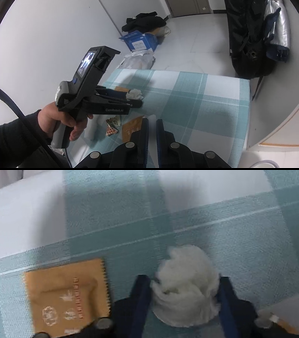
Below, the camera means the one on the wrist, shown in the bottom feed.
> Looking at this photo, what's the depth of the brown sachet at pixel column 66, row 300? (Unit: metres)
0.119 metres.
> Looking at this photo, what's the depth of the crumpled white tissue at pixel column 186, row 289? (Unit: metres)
0.103 metres.
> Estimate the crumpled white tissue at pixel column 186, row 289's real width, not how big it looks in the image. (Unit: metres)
0.034 metres.
